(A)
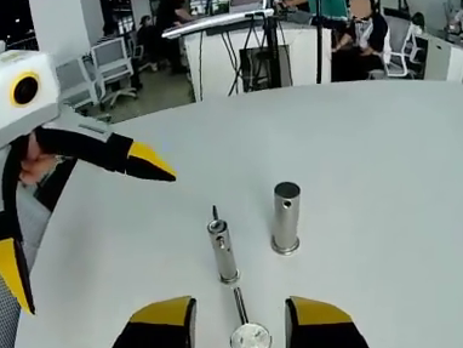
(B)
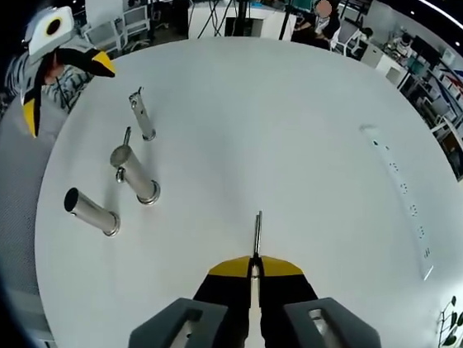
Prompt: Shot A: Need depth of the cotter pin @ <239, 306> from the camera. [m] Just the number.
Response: 0.183

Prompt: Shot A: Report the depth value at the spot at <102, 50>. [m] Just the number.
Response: 2.571

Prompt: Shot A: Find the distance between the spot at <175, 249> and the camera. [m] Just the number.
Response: 0.239

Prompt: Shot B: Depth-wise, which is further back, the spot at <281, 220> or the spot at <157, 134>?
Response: spot at <157, 134>

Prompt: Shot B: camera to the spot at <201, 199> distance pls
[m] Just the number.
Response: 0.167

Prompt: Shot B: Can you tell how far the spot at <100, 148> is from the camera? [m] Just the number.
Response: 0.194

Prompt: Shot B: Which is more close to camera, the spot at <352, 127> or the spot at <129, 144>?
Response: spot at <129, 144>

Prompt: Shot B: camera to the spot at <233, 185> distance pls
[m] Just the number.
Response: 0.176

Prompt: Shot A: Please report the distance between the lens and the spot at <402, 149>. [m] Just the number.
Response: 0.327

